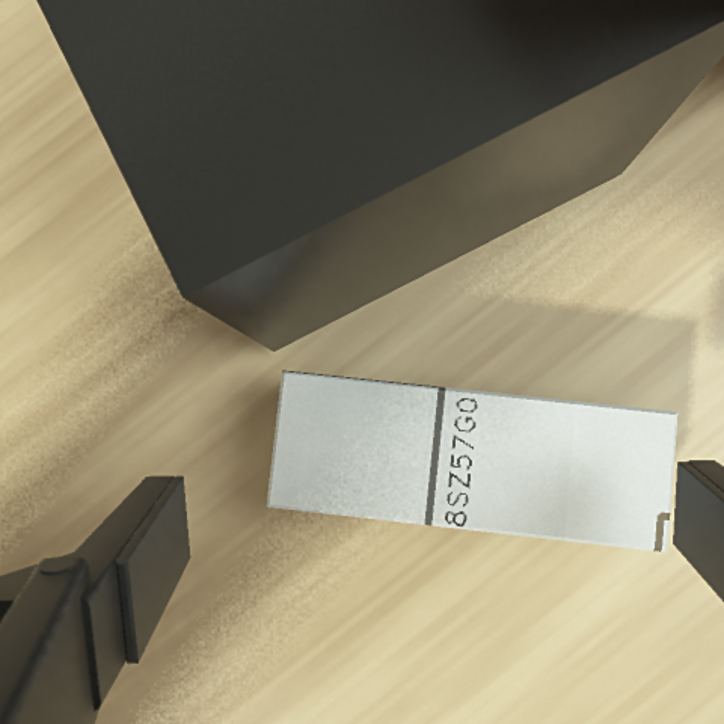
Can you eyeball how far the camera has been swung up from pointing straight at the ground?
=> about 6°
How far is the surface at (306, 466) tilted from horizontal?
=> about 0°
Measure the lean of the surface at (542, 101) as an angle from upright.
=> about 89°
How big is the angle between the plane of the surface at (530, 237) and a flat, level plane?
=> about 0°
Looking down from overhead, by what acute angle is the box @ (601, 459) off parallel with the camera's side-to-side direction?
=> about 6°
